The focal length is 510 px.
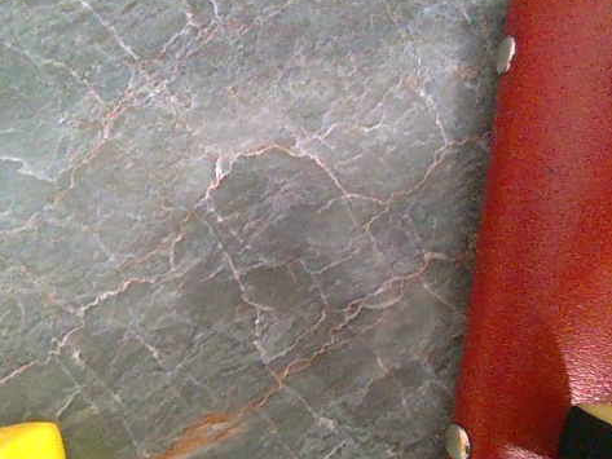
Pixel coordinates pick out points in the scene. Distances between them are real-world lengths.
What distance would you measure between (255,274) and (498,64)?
0.196 ft

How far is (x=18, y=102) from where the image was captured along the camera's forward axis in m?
0.093

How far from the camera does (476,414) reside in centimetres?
9.2

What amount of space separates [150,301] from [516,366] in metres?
0.068

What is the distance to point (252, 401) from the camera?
0.098m

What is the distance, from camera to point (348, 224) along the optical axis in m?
0.099

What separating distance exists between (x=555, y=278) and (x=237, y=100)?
6.6 centimetres

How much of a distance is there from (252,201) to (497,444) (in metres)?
0.063

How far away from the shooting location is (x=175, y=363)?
96mm

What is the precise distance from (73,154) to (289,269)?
4.5 cm

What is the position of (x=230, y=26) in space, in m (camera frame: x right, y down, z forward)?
(-0.014, -0.038, 0.097)

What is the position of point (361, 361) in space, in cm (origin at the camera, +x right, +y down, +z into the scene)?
(1.1, 2.6, 10.0)

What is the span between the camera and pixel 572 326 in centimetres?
8.8

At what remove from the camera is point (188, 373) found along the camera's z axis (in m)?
0.096

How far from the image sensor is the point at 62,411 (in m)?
0.094

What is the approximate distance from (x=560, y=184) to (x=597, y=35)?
0.98 inches

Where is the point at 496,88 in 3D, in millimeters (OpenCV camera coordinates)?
(38, -28, 103)

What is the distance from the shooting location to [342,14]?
99 millimetres
